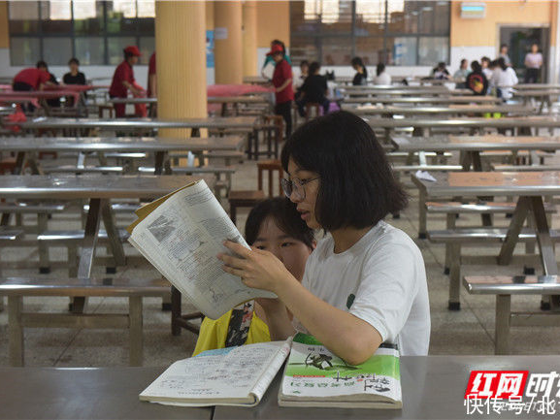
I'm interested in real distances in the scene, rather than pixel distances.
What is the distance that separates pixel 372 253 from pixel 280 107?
10.4m

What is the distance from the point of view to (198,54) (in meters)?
8.16

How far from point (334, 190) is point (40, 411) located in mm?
654

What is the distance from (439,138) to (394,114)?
10.7ft

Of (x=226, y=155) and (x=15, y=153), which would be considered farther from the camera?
(x=15, y=153)

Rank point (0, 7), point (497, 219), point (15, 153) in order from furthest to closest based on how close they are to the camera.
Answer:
point (0, 7)
point (15, 153)
point (497, 219)

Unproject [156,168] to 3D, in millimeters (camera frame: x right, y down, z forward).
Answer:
(-849, -288, 5850)

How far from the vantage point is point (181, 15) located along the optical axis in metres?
7.97

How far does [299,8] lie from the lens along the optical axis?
22.4 m

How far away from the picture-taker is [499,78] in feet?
48.1

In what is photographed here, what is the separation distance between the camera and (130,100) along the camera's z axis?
9270mm

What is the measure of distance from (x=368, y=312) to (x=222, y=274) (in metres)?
0.26

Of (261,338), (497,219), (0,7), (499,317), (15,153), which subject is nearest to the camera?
(261,338)

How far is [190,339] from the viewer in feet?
12.2

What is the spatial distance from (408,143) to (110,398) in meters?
3.80

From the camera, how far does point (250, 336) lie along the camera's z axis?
194 cm

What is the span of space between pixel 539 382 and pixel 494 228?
326 cm

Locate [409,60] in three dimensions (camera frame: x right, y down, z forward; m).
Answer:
(3.38, -3.91, 22.13)

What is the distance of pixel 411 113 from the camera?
7.39 m

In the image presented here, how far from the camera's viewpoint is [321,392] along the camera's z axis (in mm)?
1230

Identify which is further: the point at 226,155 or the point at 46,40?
the point at 46,40

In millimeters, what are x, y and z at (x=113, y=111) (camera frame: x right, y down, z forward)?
(-2941, -1744, 14966)

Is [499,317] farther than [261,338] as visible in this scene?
Yes
